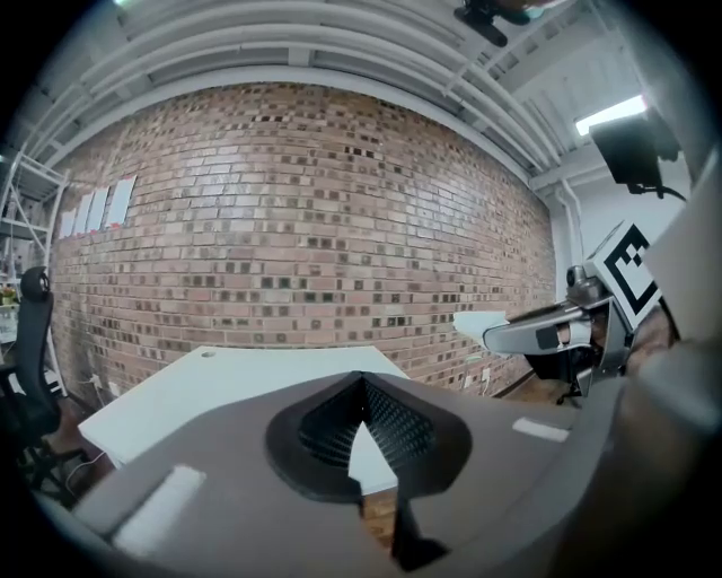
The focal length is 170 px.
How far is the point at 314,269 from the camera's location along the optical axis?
2.380 ft

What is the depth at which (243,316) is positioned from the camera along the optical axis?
0.64m

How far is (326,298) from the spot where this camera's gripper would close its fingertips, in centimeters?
65.2

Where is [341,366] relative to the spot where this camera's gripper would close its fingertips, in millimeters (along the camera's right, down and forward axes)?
(-74, 218, 453)

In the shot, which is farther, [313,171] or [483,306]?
[483,306]

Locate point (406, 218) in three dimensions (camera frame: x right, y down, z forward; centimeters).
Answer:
(25.2, -38.1, 86.0)

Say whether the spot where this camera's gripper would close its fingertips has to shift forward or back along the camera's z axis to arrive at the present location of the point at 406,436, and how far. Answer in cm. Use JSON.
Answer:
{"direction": "back", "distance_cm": 4.7}

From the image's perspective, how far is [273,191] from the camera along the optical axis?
664 millimetres

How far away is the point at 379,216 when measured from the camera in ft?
2.67

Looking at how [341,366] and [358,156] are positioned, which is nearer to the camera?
[341,366]

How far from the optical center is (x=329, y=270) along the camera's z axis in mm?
745

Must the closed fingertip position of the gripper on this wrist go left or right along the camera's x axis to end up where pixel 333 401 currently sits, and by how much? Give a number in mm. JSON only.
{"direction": "left", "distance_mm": 21}

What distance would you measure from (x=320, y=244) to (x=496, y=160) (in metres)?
2.00

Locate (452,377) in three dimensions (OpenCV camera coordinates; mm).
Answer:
(621, 594, 978)

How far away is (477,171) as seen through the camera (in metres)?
1.08

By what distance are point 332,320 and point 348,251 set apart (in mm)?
323

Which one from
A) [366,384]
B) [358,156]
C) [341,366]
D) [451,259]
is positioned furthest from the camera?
[451,259]

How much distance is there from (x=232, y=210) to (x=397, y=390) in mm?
887

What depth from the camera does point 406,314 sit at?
0.86m

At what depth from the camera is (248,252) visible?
0.64 metres

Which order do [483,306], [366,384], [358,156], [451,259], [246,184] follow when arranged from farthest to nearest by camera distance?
[483,306] > [451,259] > [358,156] > [246,184] > [366,384]

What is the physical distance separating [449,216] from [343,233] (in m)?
0.70

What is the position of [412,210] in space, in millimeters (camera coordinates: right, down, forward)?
(290, -436, 872)

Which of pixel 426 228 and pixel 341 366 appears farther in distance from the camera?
pixel 426 228

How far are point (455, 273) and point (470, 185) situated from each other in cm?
74.3

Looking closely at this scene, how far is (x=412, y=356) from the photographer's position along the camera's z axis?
2.875 ft

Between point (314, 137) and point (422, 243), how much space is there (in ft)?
2.72
